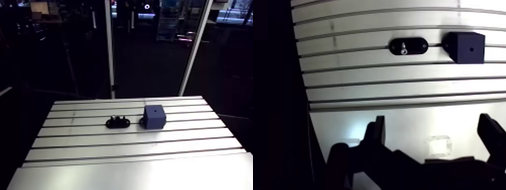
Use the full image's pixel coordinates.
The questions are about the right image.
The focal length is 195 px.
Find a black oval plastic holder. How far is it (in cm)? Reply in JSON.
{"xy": [408, 46], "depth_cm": 49.4}
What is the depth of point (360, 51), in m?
0.519
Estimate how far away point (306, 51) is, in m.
0.511
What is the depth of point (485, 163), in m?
0.099
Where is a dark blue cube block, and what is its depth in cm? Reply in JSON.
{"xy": [466, 46], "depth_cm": 44.1}
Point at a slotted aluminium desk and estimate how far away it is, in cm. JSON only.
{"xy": [387, 96], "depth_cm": 57.3}
